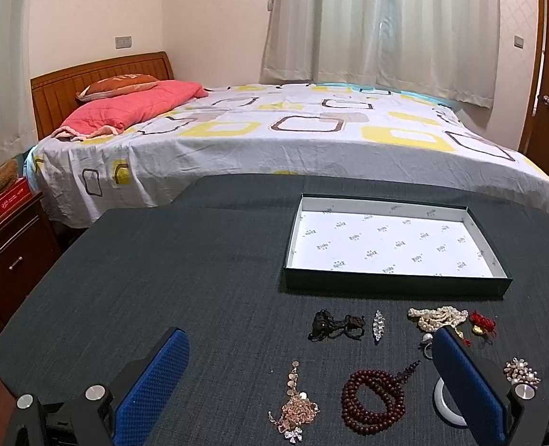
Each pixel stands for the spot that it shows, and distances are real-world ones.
[request] what is distance between the spot at pixel (267, 315) and the spot at pixel (212, 314)
Tell me briefly.
[reply] Just about 69 mm.
[request] If you stretched a string from the spot at pixel (337, 87) straight to the spot at pixel (258, 120), how long would it be? Tell me briefly.
[reply] Close to 1097 mm.
[request] Guess how far the spot at pixel (337, 87) is from the lens. Tell me briefly.
[reply] 1801 mm or so.
[request] What is the depth value of the spot at pixel (469, 109)? Tell me briefly.
[reply] Somewhere near 1698 mm.
[request] How far does the spot at pixel (258, 120) lie from the point of view of this shot? Tell me briefly.
[reply] 977 mm.
